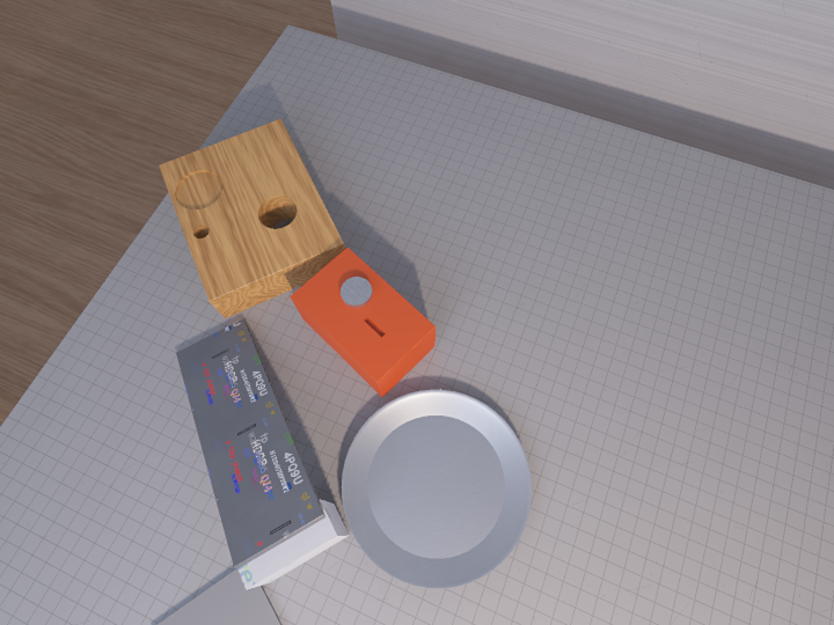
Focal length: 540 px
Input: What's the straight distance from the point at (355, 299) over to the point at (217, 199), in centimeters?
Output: 21 cm.
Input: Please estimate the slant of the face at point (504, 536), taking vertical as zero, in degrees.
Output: 67 deg.
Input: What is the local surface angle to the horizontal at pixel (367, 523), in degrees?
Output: 22 deg.
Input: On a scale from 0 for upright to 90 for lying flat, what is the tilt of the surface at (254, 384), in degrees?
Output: 72 deg.
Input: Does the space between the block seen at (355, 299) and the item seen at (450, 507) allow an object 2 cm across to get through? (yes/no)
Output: No.
